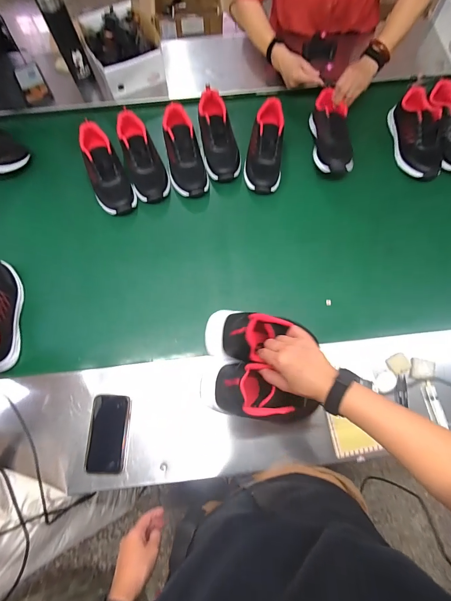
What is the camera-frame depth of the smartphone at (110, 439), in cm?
63.6
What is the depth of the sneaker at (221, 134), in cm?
85.4
